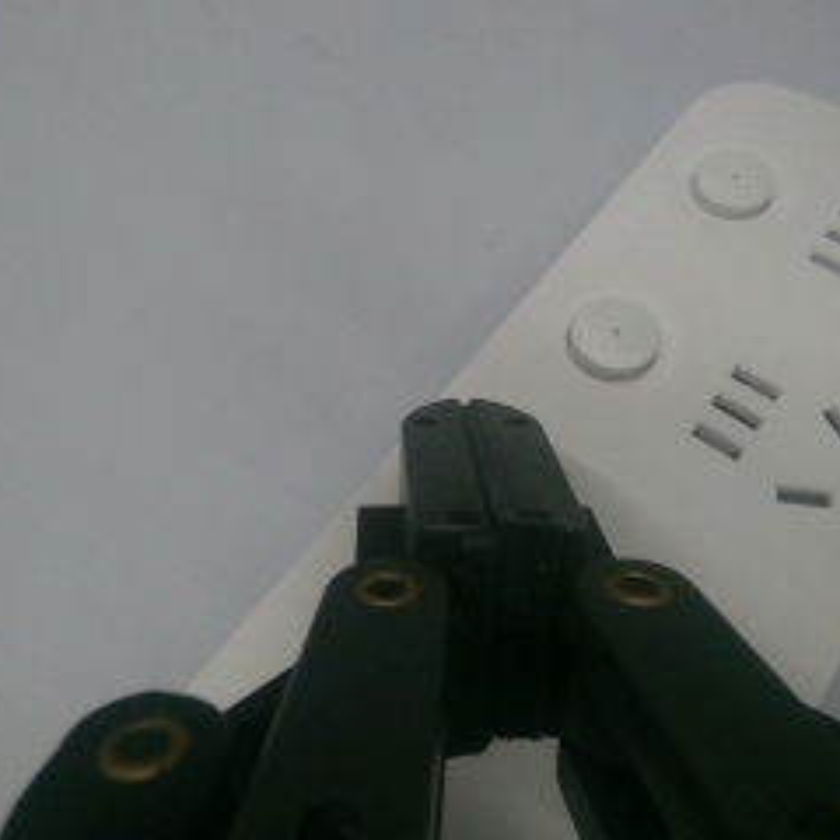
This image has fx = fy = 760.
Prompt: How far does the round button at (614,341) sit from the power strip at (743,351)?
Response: 21 millimetres

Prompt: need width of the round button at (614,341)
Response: 15 millimetres

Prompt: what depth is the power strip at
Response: 122 millimetres

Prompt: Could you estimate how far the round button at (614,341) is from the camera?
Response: 122 millimetres

